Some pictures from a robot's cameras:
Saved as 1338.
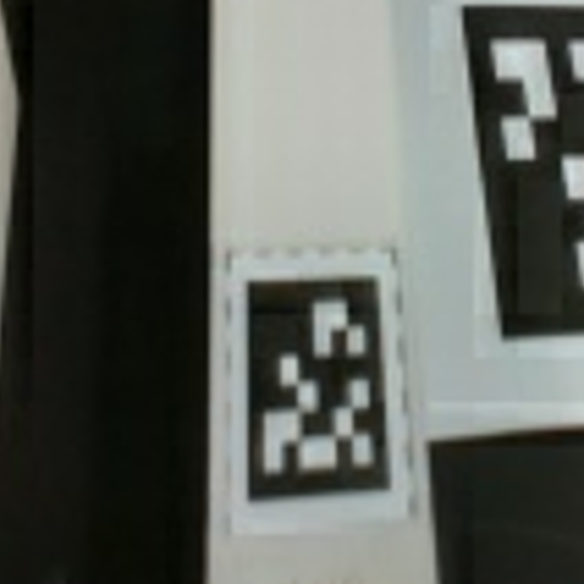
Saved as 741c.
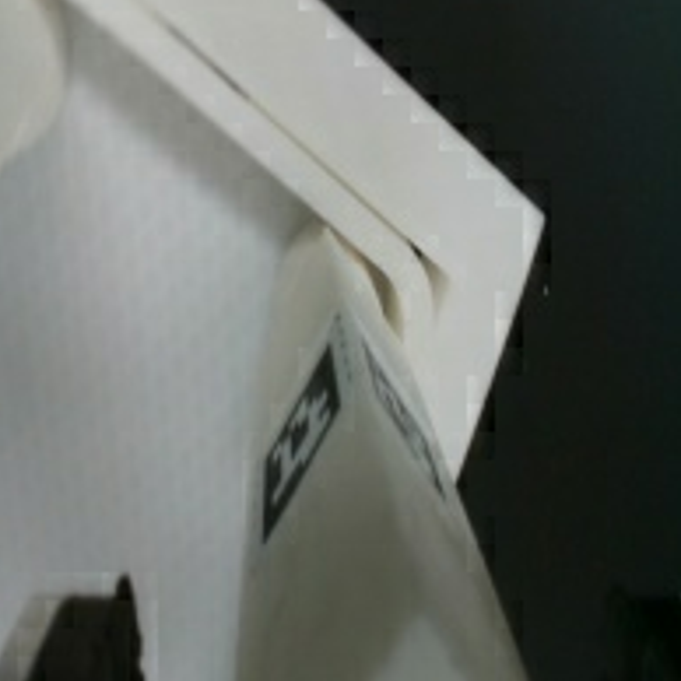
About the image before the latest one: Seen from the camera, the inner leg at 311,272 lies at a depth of 13 centimeters.
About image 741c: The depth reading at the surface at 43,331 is 18 centimeters.
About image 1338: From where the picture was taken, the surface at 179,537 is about 15 centimeters away.
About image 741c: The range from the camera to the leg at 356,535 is 7 centimeters.
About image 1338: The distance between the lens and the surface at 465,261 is 17 centimeters.
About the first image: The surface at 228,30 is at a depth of 15 centimeters.
